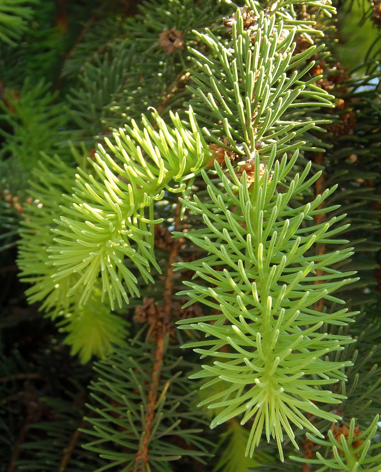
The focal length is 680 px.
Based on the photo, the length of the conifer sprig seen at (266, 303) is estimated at 9 cm.
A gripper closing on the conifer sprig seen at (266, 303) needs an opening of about 5 cm.
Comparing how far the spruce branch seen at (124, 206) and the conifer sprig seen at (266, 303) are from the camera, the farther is the spruce branch.
